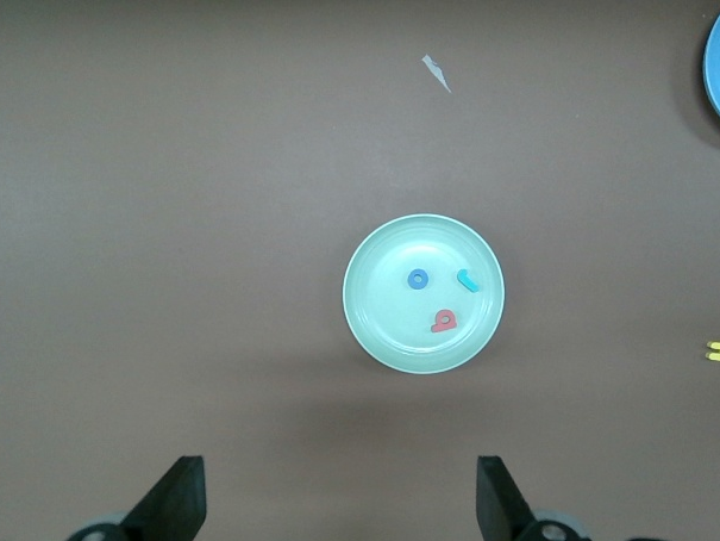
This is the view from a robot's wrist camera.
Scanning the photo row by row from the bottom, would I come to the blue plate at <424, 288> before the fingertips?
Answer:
no
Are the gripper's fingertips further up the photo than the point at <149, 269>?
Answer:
no
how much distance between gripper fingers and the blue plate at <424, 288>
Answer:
roughly 0.43m
